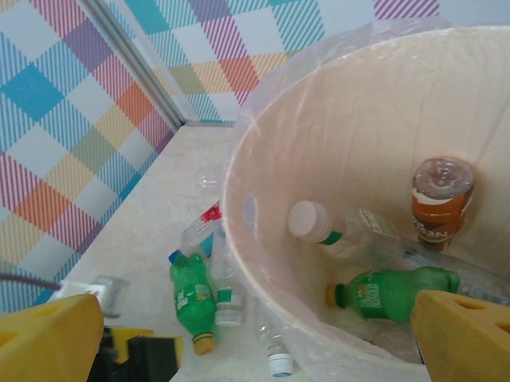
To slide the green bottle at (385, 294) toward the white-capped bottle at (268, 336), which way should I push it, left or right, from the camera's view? left
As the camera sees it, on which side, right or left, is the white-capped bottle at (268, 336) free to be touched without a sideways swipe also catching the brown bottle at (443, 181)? left
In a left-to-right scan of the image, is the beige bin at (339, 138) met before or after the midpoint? after
